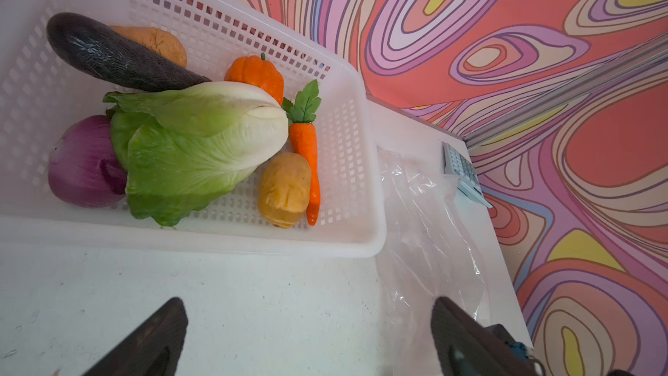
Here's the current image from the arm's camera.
Q1. How should I move — left/right, up/down — so the gripper aims at the white basket seen at (14,98) (cm)?
A1. 20.4 centimetres to the left; 5.0 centimetres up

Q2. distance from fingertips to the orange carrot seen at (301,110) (cm)?
A2. 31.6 centimetres

Q3. Right or left: which way to slide the gripper toward the tan potato seen at (284,195)?
A3. Left

Q4. What's the along-axis gap between the gripper tips and the tan potato seen at (284,195) (cm)?
A4. 18.5 centimetres

Q5. Would the hand remain short of the white basket seen at (14,98) following a 6.5 centimetres forward move along its axis? Answer yes or no.
A5. Yes

